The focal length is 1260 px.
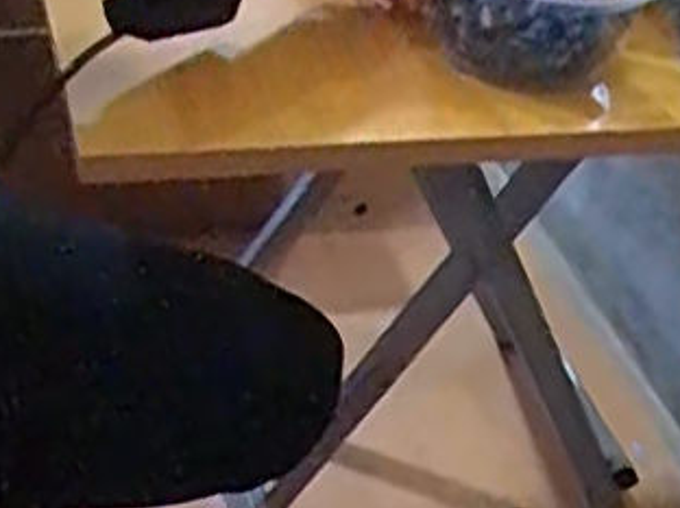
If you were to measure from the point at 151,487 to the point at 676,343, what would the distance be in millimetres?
713

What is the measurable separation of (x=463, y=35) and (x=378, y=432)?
0.532 meters

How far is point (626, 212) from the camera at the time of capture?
4.416 ft

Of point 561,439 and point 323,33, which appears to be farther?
point 561,439

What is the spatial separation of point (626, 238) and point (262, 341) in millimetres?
707

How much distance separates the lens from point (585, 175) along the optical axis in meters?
1.337

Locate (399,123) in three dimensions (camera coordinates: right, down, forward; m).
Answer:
(0.033, -0.072, 0.692)

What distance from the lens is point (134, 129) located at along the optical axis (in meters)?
0.688

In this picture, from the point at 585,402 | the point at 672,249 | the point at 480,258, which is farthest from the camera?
the point at 672,249

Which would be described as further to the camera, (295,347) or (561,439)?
(561,439)

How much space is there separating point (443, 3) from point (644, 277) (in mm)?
753

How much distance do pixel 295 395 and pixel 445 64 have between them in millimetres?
240

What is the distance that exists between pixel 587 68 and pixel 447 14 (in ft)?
0.271

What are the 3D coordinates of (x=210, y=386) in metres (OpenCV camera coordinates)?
(-0.082, 0.084, 0.790)

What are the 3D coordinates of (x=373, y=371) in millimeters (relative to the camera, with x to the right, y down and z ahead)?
(26, 89, 950)

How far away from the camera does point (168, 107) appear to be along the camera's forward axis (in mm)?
682

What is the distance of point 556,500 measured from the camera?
111.2 cm

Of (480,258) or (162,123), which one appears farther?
(480,258)

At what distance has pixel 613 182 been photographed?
4.378ft

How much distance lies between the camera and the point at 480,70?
708 millimetres

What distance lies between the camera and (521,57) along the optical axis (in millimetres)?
676

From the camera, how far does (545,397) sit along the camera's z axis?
1114mm

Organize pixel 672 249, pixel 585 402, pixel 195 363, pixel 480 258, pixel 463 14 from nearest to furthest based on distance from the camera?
1. pixel 463 14
2. pixel 195 363
3. pixel 480 258
4. pixel 585 402
5. pixel 672 249
